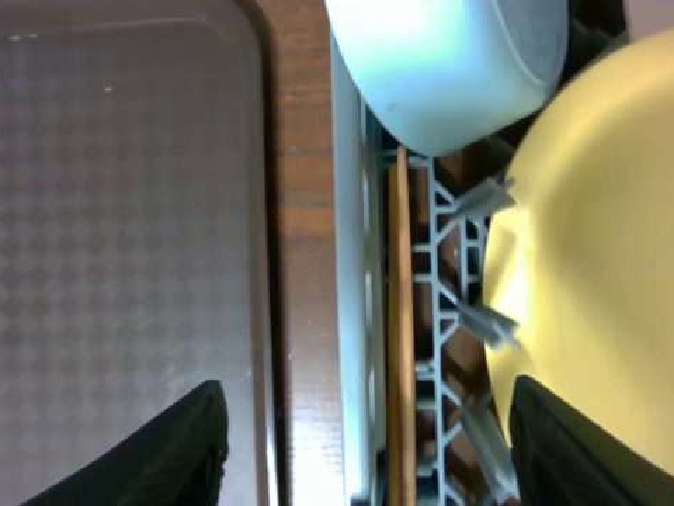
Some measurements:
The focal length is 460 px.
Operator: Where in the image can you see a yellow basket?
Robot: no yellow basket visible
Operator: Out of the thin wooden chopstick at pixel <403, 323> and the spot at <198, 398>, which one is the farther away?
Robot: thin wooden chopstick at pixel <403, 323>
